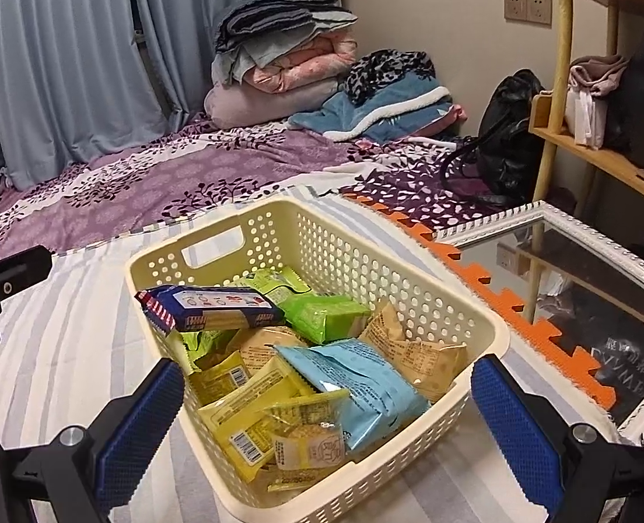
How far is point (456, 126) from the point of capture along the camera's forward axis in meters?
1.14

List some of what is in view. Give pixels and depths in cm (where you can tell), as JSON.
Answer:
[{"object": "white-framed mirror", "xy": [586, 280]}, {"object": "black backpack", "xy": [504, 140], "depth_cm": 69.0}, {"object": "light blue bag", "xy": [359, 376], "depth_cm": 22.6}, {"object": "cream perforated basket", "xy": [388, 274], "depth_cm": 28.3}, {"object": "green pack", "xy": [329, 314], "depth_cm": 29.0}, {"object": "dark blue pack", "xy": [213, 308], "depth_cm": 25.4}]

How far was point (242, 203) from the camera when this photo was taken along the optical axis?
2.755 feet

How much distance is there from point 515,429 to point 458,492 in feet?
0.59

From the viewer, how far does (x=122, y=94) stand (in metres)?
1.27

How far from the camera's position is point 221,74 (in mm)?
1265

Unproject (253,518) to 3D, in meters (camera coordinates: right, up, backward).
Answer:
(-0.030, -0.109, -0.122)

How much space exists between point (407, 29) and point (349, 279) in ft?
4.26

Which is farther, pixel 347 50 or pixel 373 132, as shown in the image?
pixel 347 50

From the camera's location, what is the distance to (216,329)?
26.0cm

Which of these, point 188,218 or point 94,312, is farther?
point 188,218

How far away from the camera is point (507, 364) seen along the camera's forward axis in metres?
0.29

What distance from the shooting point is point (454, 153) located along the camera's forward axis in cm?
82.4

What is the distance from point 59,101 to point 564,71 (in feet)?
5.82

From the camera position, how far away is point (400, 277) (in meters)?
0.27

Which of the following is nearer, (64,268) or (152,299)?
(152,299)

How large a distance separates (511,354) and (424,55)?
1213 millimetres

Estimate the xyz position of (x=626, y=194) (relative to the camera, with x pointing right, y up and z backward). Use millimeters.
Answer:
(727, 158, -616)
